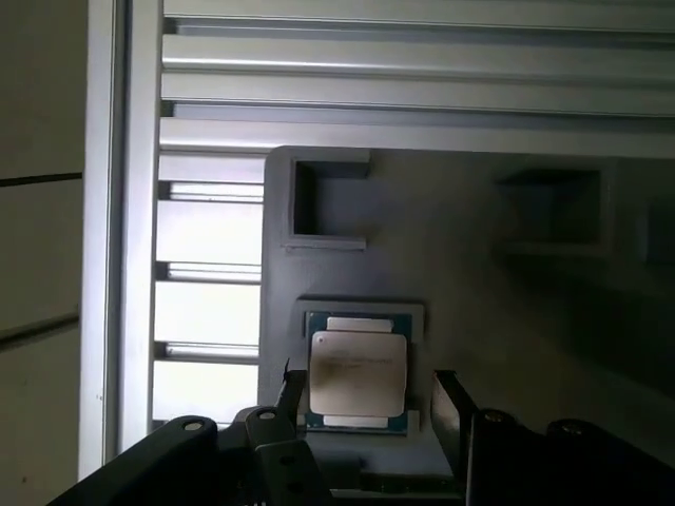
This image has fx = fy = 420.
Question: From the camera, how far is the surface at (79,55)? Use mm.
Answer: 1031

Question: From the camera, how far is the surface at (61,115)? Use mm.
Answer: 1036

Question: From the camera, how far is the surface at (62,24)? Use mm.
Answer: 1031

Question: From the camera, how far is the surface at (98,150)? Use mm.
Answer: 201

Question: From the camera, how far is the surface at (222,388)? Use mm.
Answer: 205

Question: From the camera, how far is the surface at (49,254)? Use mm.
Answer: 1046

Question: What's the distance from my viewpoint to the surface at (272,376)? Use mm.
Answer: 197

Question: How much is the distance from the surface at (98,150) to the surface at (49,254)? Use mm.
Answer: 1047

